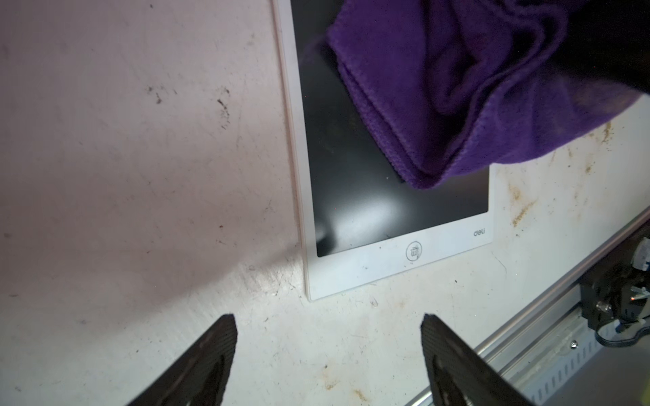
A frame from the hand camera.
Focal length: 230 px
lateral delta fingertips to the drawing tablet at column 351, row 210
In cm, please. 1.6 cm to the right.
lateral delta fingertips to the purple cloth at column 457, row 88
In cm, please. 7.8 cm to the right.
From this vantage point, how far off is the drawing tablet at column 351, row 210? In cm, please. About 14.1 cm.
